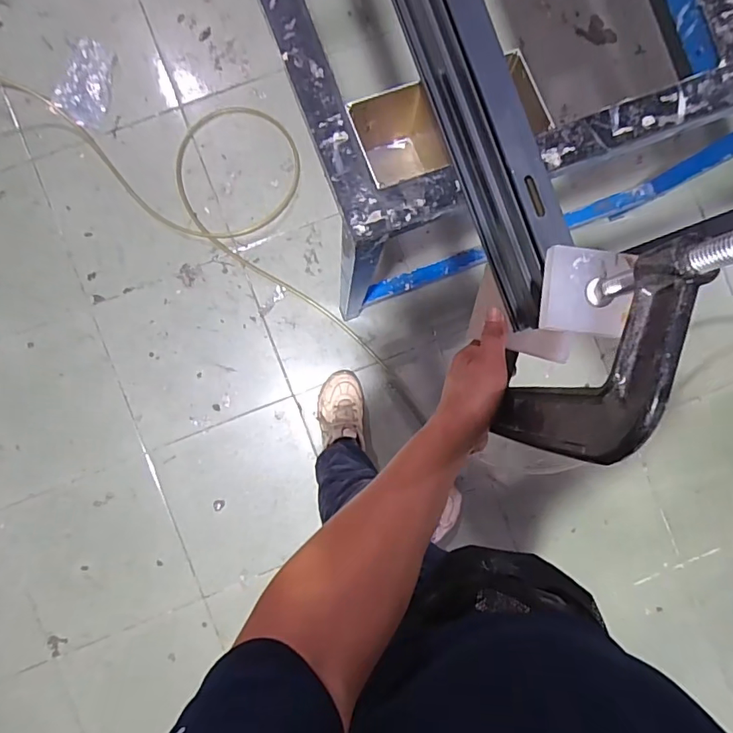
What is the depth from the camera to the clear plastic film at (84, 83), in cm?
125.9
